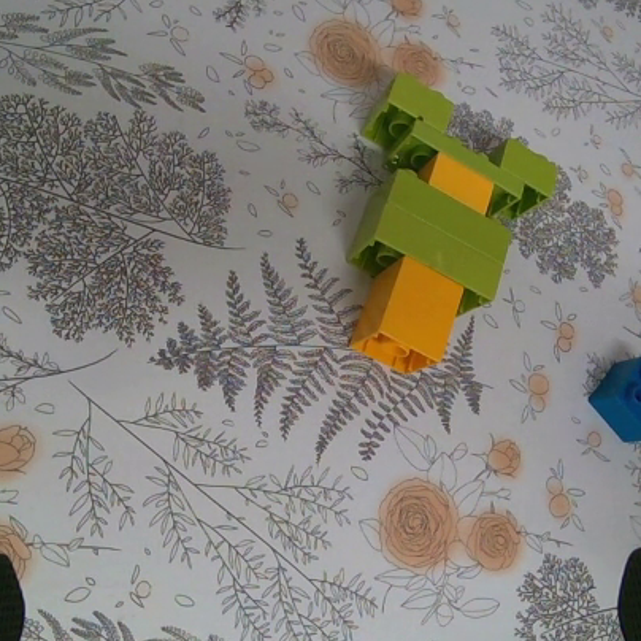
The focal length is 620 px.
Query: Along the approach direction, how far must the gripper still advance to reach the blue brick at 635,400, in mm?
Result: 202 millimetres
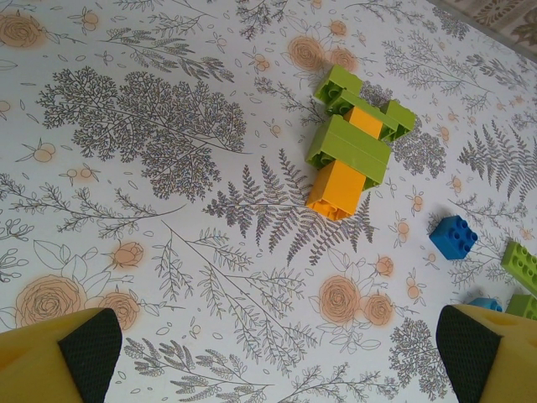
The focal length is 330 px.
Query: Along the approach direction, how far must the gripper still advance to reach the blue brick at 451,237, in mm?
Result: 196 millimetres
